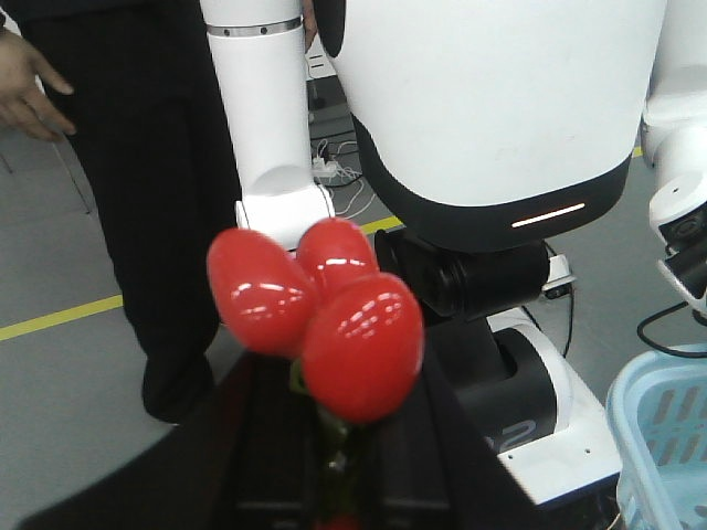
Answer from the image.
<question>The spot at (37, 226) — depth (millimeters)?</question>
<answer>2208 mm</answer>
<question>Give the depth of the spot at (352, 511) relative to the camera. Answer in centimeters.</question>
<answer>8.4 cm</answer>
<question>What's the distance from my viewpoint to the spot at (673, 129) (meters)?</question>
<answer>0.576 m</answer>
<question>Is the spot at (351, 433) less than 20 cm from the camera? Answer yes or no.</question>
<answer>yes</answer>
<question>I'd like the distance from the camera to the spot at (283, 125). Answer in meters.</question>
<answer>0.500 m</answer>
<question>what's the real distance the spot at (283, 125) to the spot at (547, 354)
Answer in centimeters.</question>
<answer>59.7 cm</answer>
